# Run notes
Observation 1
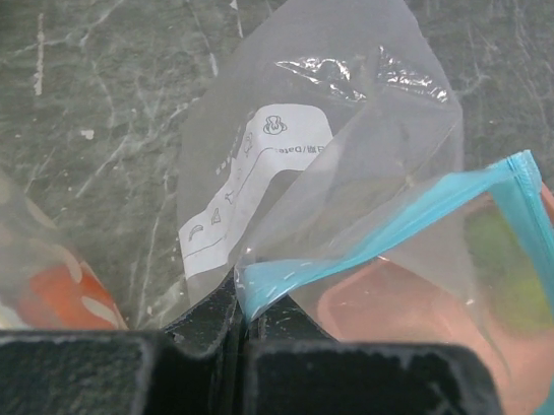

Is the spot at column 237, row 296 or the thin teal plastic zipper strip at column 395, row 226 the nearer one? The thin teal plastic zipper strip at column 395, row 226
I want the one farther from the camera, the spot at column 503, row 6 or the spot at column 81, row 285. The spot at column 503, row 6
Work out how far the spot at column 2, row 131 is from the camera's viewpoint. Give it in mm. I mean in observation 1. ~379mm
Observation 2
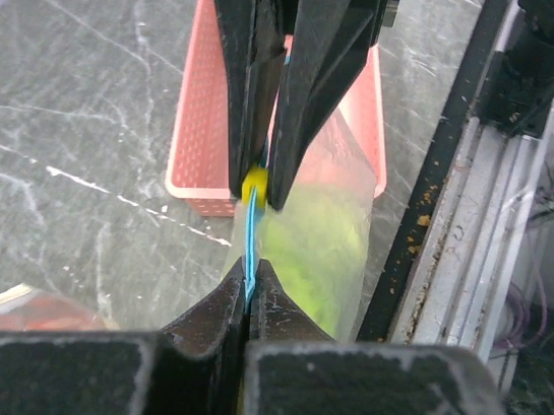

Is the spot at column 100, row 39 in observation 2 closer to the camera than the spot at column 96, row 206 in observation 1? No
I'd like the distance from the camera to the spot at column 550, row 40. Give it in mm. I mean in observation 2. ~426mm
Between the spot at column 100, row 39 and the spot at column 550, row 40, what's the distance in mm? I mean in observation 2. ~584mm
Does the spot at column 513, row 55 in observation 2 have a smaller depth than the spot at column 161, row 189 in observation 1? No
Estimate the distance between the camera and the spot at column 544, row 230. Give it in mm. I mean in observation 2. ~864mm
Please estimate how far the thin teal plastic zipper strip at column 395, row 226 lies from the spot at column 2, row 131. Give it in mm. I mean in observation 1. ~421mm
